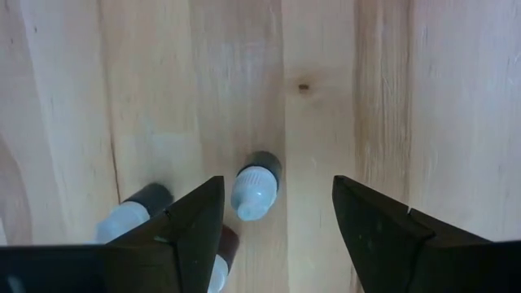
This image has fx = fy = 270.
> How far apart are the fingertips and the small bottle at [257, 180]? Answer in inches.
0.5 in
